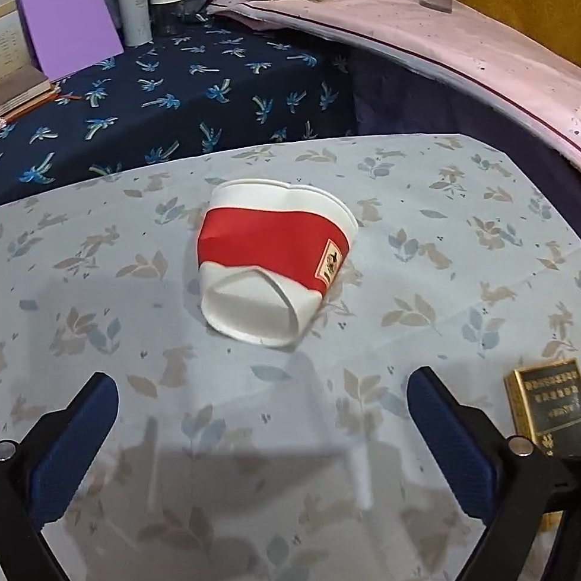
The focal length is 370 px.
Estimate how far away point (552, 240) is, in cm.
22.8
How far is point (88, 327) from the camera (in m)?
0.196
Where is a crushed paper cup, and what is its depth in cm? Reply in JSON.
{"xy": [273, 241], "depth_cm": 18.4}
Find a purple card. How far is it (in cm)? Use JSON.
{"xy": [72, 29], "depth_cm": 51.7}
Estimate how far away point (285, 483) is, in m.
0.141
